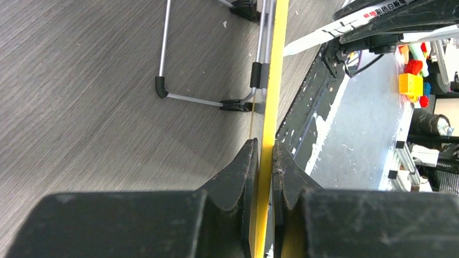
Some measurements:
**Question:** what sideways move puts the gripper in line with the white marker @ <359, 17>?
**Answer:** Right: 7 cm

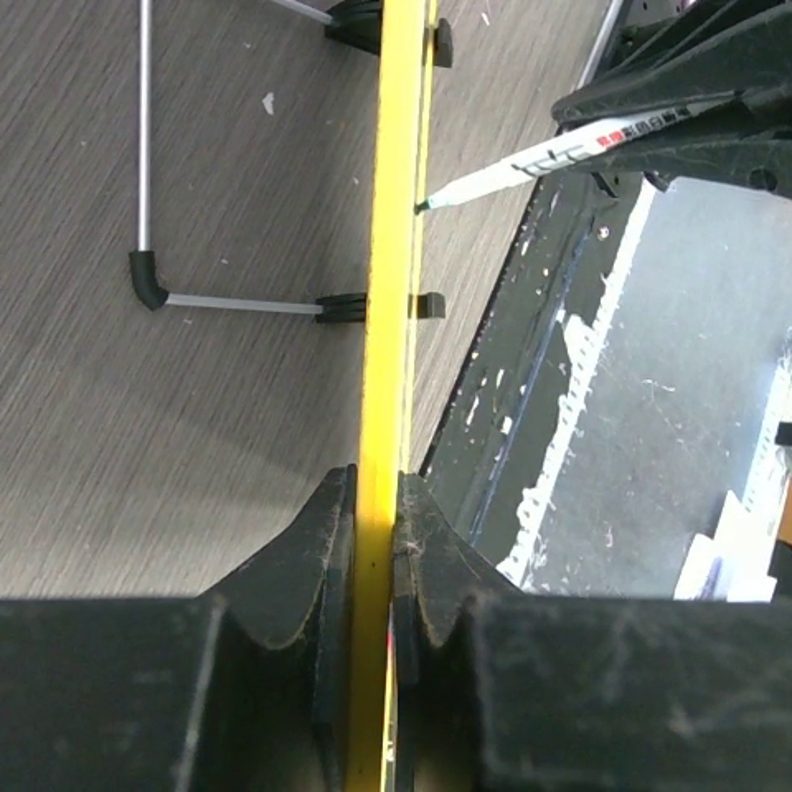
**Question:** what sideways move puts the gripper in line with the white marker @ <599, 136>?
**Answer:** Right: 8 cm

